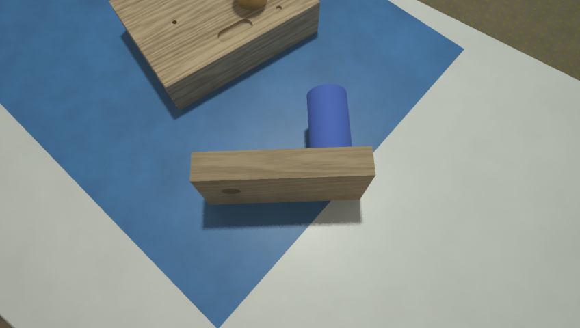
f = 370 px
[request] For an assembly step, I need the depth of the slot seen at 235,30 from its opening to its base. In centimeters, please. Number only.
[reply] 0.5
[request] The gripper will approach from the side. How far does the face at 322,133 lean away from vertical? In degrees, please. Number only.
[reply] 64
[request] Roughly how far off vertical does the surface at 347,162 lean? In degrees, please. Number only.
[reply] 90
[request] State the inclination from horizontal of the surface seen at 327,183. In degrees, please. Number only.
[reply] 90
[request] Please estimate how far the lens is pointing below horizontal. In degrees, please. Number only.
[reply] 70
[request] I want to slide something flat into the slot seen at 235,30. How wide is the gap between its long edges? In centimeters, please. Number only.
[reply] 1.8
